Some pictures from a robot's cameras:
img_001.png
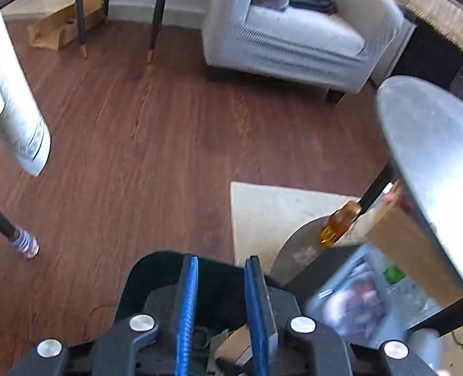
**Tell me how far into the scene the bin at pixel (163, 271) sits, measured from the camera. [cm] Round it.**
I'd estimate 43 centimetres.

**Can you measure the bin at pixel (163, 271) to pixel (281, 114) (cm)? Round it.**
Approximately 90 centimetres.

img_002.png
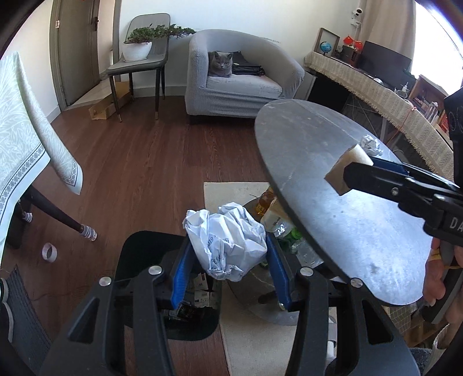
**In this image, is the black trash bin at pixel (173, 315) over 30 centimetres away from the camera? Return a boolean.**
True

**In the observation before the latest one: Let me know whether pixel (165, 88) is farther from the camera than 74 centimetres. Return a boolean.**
True

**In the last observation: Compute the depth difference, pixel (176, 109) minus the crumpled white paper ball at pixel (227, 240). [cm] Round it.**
by 116 centimetres

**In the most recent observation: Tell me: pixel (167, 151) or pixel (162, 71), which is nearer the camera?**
It looks like pixel (167, 151) is nearer.

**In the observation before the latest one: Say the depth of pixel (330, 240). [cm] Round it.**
I'd estimate 64 centimetres.

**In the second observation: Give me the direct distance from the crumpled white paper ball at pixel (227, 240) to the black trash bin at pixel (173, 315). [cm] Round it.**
About 53 centimetres.

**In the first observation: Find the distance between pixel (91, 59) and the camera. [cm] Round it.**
I'd say 116 centimetres.

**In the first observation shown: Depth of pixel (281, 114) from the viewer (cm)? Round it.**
Roughly 118 centimetres.

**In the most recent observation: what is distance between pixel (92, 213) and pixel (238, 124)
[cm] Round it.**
110 centimetres

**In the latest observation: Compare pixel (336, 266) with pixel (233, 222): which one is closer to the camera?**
It looks like pixel (233, 222) is nearer.

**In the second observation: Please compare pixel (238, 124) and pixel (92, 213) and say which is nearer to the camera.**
Pixel (92, 213) is nearer.

